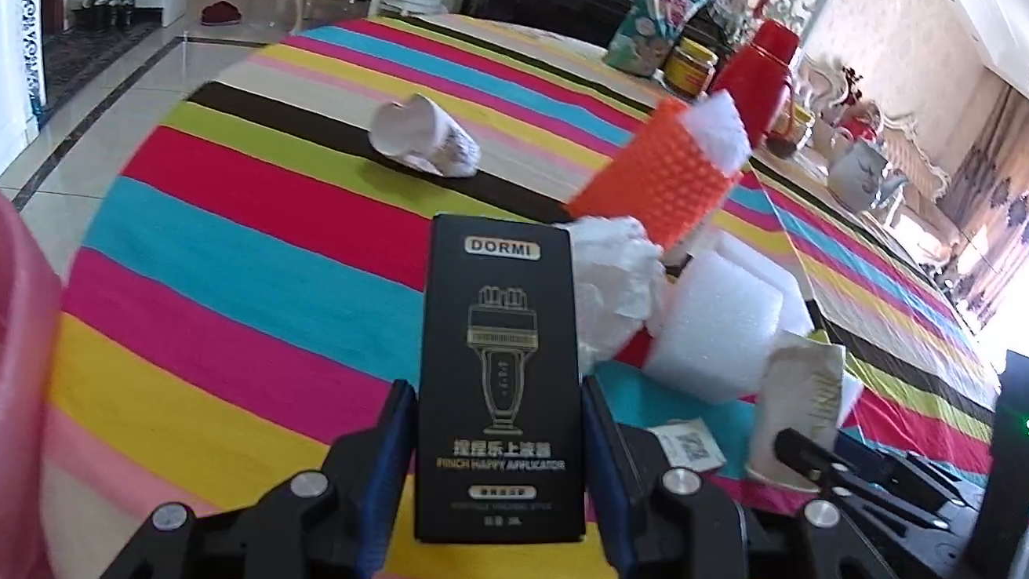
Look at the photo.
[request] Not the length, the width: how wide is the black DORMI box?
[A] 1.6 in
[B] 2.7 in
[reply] [A] 1.6 in
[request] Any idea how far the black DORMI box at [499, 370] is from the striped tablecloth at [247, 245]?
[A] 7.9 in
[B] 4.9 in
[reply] [A] 7.9 in
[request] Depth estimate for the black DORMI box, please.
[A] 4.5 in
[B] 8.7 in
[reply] [A] 4.5 in
